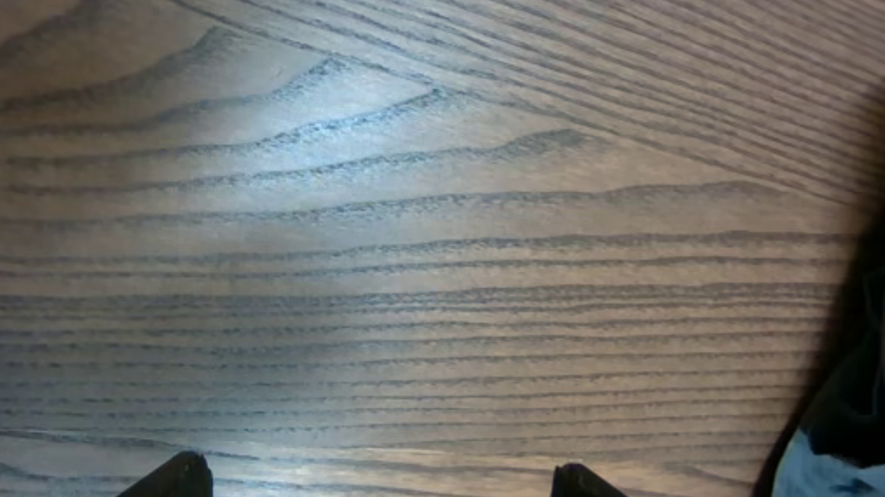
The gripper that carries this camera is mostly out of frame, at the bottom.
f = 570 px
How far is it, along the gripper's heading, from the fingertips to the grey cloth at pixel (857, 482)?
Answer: 0.122 m
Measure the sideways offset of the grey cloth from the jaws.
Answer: Right 0.219 m
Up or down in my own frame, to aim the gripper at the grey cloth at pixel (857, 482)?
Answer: Down
